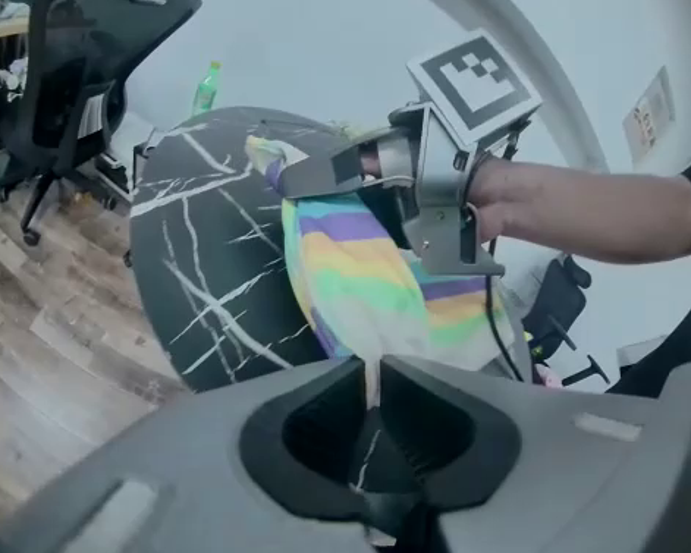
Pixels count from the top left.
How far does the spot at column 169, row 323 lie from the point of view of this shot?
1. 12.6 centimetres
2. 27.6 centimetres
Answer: 1. 12.6 centimetres
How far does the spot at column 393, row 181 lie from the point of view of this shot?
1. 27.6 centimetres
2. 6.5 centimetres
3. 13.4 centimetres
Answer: 3. 13.4 centimetres
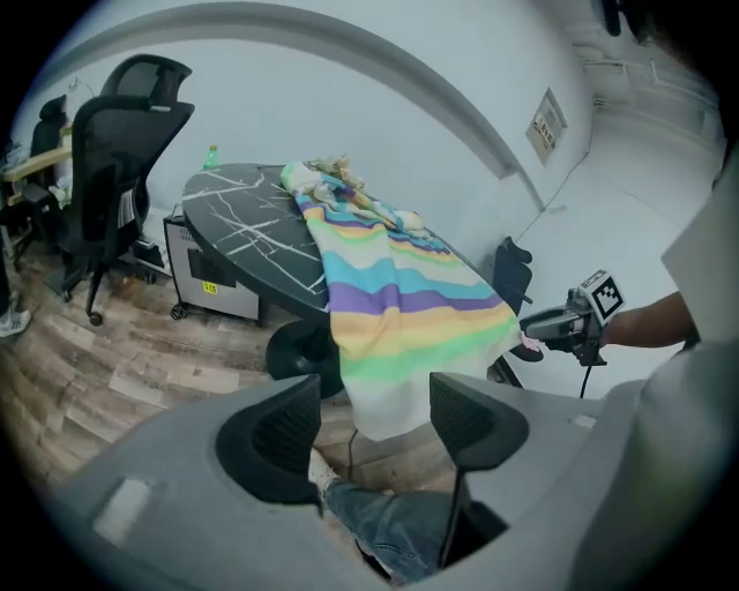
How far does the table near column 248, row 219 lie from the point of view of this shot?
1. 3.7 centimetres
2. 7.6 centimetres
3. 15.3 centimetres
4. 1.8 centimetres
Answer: 3. 15.3 centimetres
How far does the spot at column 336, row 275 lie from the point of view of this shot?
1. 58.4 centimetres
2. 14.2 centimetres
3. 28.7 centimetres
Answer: 2. 14.2 centimetres
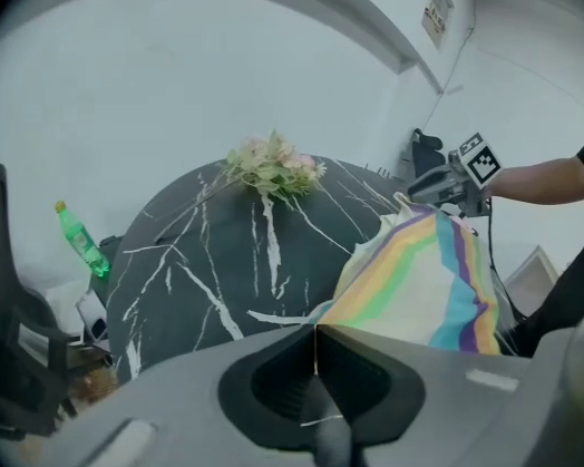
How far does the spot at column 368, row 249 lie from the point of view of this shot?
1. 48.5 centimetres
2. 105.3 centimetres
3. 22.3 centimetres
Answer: 3. 22.3 centimetres
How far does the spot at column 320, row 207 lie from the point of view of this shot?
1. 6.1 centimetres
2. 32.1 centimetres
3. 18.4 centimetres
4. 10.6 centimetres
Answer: 2. 32.1 centimetres
